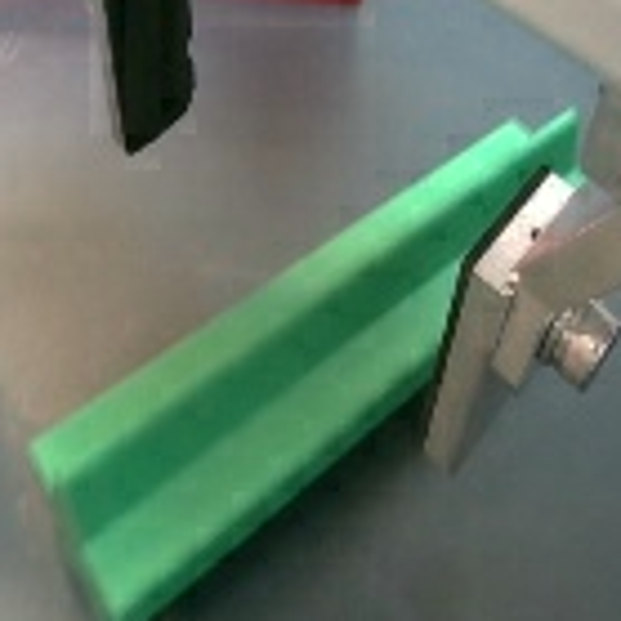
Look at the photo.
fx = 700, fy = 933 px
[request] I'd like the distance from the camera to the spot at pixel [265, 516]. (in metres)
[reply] 0.139
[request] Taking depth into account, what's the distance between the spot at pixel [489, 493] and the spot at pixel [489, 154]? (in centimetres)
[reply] 7.1
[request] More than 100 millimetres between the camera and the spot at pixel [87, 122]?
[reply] Yes.
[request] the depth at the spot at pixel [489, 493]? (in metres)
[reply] 0.164
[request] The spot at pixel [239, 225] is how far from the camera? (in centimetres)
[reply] 20.6
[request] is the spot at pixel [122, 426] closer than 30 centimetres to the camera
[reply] Yes.
